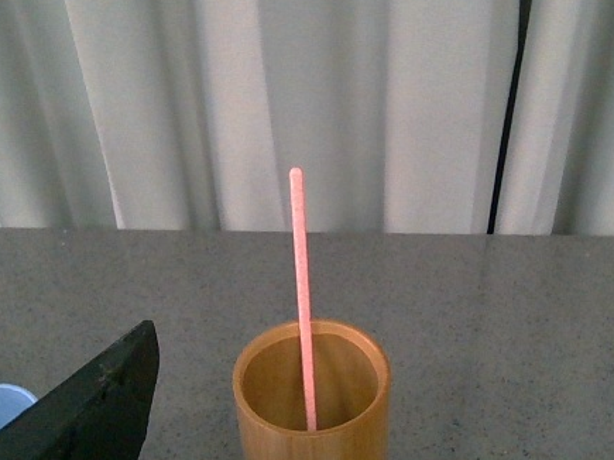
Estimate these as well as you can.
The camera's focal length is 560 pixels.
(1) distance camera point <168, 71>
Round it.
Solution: 59 cm
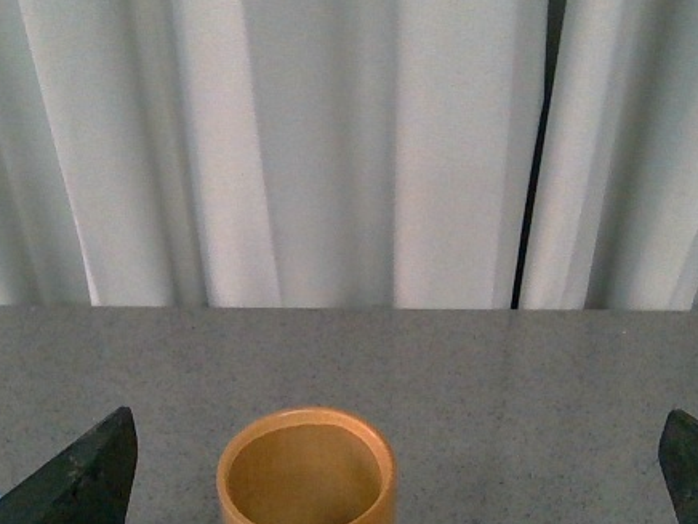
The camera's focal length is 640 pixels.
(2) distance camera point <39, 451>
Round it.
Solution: 47 cm
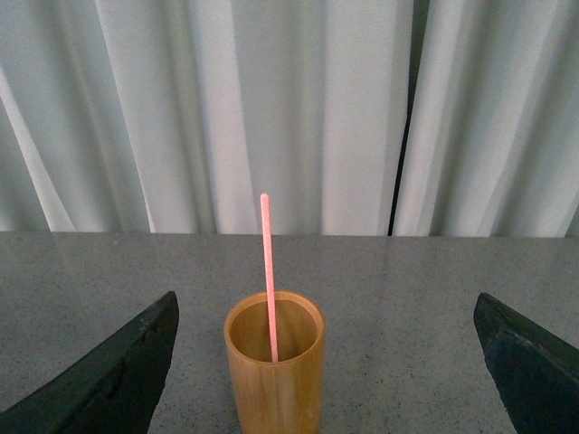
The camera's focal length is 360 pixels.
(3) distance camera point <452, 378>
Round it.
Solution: 39 cm
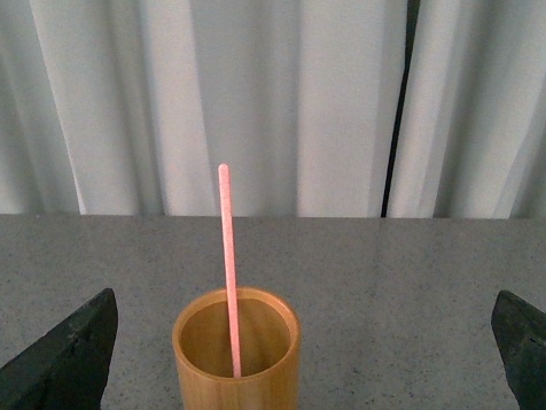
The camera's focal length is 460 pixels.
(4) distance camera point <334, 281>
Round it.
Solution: 53 cm
